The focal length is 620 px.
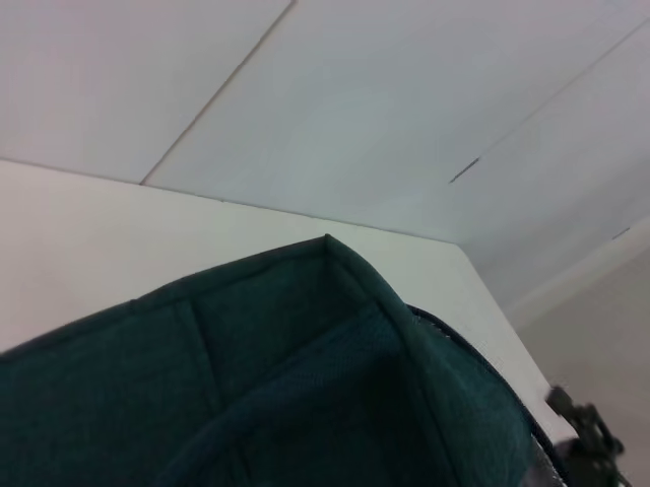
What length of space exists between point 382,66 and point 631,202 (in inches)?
30.52

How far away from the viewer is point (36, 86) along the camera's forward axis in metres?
0.38

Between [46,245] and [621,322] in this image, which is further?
[621,322]

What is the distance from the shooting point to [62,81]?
1.265ft

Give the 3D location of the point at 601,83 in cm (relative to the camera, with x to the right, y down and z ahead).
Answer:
(30.6, -17.6, 67.6)

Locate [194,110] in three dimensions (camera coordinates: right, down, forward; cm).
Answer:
(-9.0, -9.9, 45.2)

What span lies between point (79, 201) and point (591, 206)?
84.7cm

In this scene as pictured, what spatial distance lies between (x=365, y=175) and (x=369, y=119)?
0.09 meters

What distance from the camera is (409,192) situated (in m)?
0.71

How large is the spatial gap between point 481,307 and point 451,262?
0.252 ft

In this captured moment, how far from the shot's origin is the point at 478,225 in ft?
2.95

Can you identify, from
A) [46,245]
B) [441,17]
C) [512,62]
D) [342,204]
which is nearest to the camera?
[46,245]

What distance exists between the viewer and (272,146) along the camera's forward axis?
1.739ft

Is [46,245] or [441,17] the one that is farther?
[441,17]

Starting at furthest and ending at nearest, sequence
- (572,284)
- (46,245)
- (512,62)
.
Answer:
(572,284)
(512,62)
(46,245)

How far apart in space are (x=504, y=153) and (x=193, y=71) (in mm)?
431

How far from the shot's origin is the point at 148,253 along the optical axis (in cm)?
46.1

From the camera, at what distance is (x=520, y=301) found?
1.39 m

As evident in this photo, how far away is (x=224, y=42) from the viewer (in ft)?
1.34

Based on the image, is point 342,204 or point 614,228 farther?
point 614,228

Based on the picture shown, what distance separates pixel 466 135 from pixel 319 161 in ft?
0.57

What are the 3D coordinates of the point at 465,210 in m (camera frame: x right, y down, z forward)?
(0.197, -0.048, 0.831)

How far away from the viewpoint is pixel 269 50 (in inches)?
16.96
